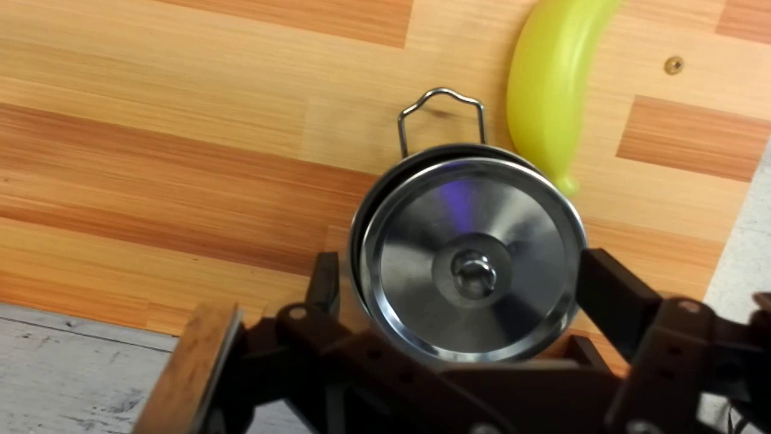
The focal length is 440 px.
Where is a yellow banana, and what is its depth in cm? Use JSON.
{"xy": [566, 23], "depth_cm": 17.7}
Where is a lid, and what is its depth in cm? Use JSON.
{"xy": [474, 242], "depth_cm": 18.0}
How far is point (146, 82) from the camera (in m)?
0.222
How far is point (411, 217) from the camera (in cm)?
18.0
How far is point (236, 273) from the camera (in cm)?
24.6
